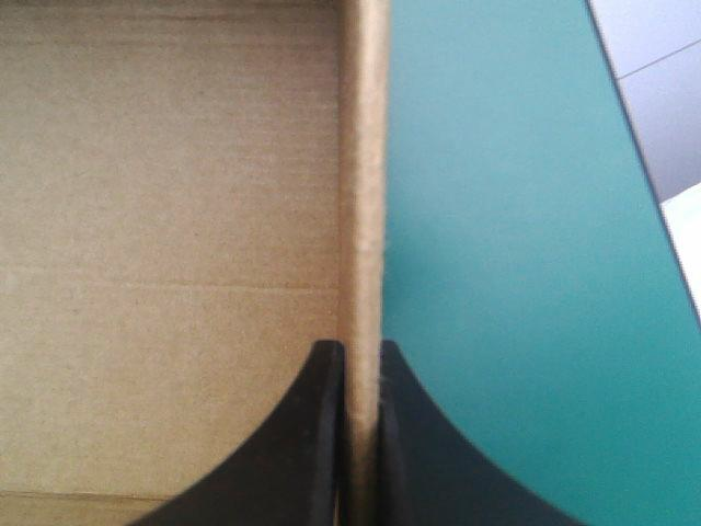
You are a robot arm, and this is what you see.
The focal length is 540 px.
What distance is point (378,364) from the camera at?

0.091 m

How far into the scene is point (405,169), counting from the camera?

0.213 m

Can you measure point (665,387) to point (340,374)?

0.183 m

If you measured straight from point (405,169) to point (200,462) with a ruler, what would you get?

0.132 m

What depth does the camera see point (340,374) at?

0.101 m

